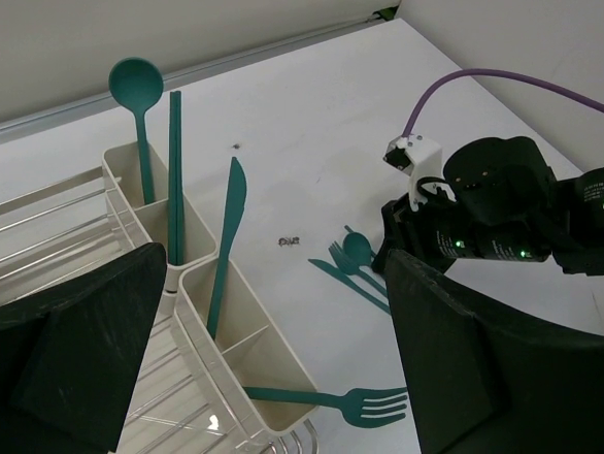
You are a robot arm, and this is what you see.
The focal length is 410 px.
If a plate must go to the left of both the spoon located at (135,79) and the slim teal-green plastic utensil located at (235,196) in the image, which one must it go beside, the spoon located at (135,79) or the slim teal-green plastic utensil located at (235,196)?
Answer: the spoon
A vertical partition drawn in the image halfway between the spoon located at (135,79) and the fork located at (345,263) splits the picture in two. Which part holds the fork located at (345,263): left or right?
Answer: right
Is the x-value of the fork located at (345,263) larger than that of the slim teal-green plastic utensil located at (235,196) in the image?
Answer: yes
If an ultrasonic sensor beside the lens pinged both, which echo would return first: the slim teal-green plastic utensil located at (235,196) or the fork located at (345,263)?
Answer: the slim teal-green plastic utensil
